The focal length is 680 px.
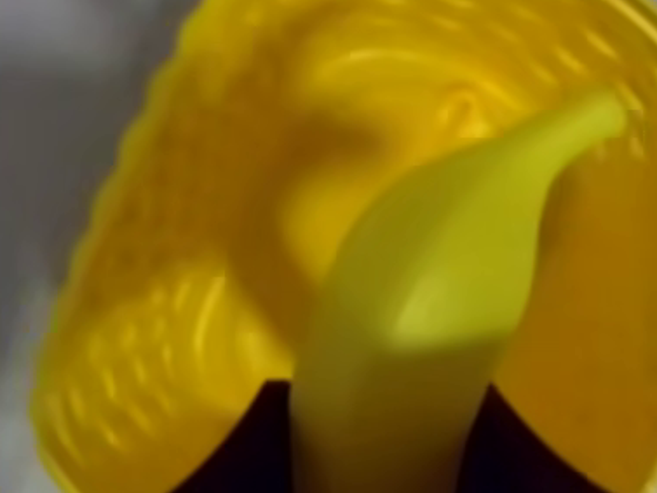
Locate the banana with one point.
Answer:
[433,317]

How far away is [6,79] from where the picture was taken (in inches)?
11.87

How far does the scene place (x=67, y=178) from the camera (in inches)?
11.92

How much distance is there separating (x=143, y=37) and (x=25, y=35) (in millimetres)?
65

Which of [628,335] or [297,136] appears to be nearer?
[628,335]

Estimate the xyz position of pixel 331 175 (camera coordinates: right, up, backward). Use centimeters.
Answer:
(0.1, 3.1, -29.0)

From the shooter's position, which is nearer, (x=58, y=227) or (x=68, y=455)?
(x=68, y=455)

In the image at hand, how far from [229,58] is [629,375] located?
0.591 feet

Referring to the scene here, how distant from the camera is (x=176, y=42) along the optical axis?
29.9 cm

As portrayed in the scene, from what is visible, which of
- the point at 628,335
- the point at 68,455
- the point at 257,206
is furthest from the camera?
the point at 257,206

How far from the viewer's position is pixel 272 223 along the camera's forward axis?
0.287 metres

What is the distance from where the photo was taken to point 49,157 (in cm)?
30.3

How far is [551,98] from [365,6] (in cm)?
8.8

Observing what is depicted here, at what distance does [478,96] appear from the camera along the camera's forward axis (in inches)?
11.46

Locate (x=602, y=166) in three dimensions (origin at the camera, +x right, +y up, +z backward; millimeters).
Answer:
(110, 33, -256)

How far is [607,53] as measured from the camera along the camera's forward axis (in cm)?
22.5

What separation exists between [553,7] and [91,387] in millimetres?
209

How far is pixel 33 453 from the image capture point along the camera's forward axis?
0.306m
